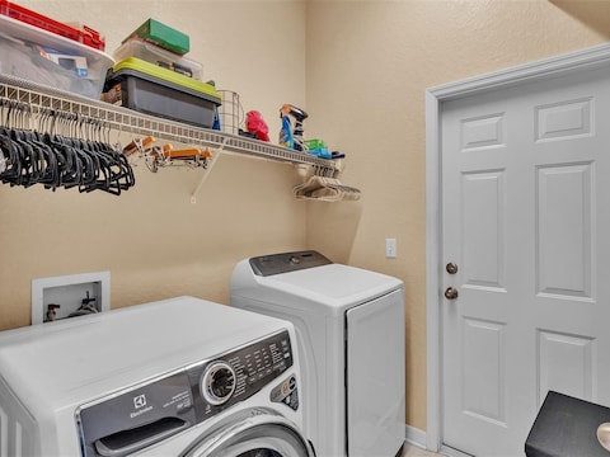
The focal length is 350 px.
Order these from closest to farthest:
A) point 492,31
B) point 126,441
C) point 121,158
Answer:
point 126,441
point 121,158
point 492,31

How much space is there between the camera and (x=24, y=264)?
4.41 feet

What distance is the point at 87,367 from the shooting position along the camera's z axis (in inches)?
35.1

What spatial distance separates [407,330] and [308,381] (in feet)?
2.77

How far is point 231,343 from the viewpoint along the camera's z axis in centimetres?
105

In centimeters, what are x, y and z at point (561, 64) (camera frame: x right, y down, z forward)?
(121, -77, 160)

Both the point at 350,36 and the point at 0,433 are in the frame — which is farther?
the point at 350,36

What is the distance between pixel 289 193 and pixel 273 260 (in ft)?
2.15

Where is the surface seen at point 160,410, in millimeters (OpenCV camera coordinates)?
(-331, 421, 839)

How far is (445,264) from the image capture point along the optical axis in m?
2.04

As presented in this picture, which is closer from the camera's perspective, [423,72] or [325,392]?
[325,392]

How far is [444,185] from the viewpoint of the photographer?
2.02m

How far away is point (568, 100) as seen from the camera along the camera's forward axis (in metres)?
1.65

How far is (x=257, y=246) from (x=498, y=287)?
54.7 inches

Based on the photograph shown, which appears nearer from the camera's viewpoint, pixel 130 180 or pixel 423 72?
pixel 130 180

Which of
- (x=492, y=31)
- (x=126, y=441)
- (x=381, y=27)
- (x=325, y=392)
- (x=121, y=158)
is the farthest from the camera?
(x=381, y=27)

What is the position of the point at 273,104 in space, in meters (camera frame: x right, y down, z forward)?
(-0.20, -0.80, 2.32)

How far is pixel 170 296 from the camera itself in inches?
69.0

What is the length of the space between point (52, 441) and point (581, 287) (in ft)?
6.63

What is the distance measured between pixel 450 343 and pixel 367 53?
6.10ft

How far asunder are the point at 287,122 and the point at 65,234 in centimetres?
121

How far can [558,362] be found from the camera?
5.53 ft

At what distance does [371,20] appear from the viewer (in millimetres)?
2239
